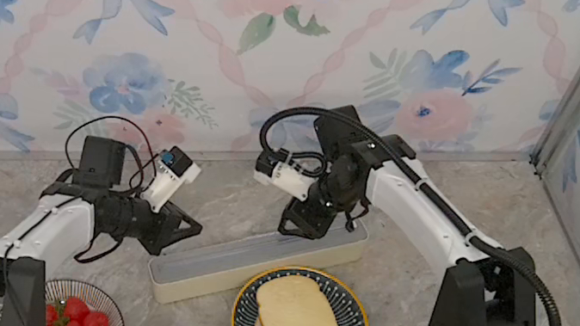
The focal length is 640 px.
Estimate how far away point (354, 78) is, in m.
1.141
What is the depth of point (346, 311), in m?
1.004
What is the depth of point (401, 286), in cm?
105.8
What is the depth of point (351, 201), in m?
0.903
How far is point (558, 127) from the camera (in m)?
1.191
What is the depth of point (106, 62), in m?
1.117
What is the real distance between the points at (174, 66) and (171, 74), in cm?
1.9
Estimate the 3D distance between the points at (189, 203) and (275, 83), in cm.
26.4
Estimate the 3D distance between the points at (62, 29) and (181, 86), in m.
0.228
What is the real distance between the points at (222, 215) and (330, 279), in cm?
23.1
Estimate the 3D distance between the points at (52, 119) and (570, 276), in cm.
94.9
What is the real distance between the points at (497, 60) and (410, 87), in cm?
14.7
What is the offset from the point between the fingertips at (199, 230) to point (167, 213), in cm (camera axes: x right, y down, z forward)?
-4.4, -2.4, -10.1
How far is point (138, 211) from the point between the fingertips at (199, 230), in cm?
13.0
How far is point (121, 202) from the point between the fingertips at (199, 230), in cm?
15.4
